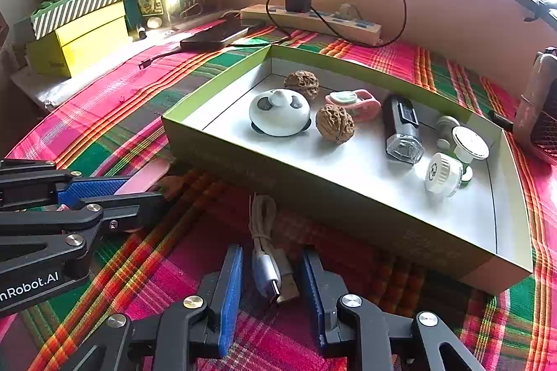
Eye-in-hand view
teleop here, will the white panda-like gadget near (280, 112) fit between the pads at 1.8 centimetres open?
Nope.
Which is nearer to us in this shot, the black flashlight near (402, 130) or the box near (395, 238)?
The box.
